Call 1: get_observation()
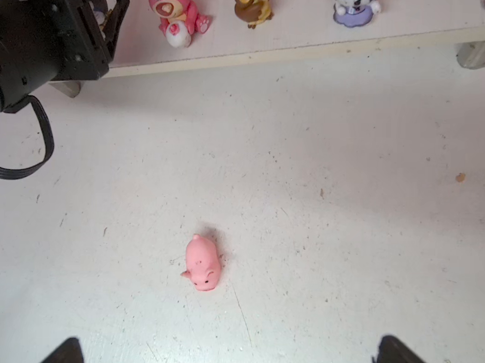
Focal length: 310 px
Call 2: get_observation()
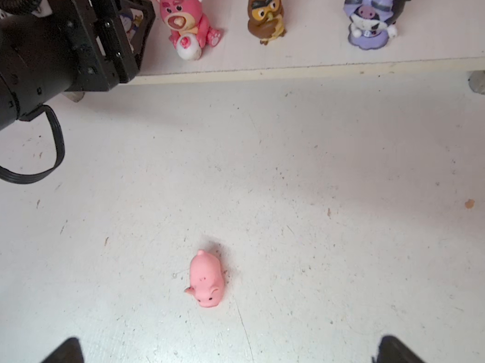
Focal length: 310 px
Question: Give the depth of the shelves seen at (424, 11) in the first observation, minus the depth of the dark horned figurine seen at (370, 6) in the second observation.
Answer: 0.031 m

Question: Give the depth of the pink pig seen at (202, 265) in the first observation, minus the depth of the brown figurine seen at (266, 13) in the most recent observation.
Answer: 0.043 m

